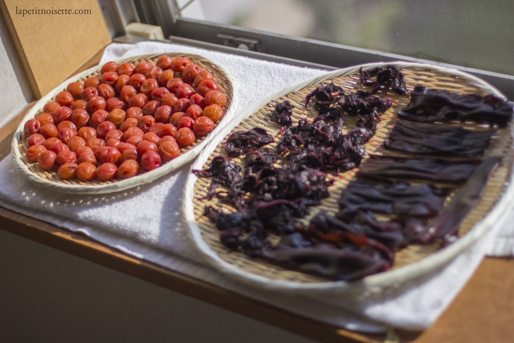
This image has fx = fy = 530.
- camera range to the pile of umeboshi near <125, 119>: 76.7 centimeters
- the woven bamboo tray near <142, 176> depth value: 66.8 centimeters
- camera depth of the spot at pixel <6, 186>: 72.2 centimeters
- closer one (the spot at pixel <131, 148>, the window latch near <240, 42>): The spot at pixel <131, 148>
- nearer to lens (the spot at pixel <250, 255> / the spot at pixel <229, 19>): The spot at pixel <250, 255>
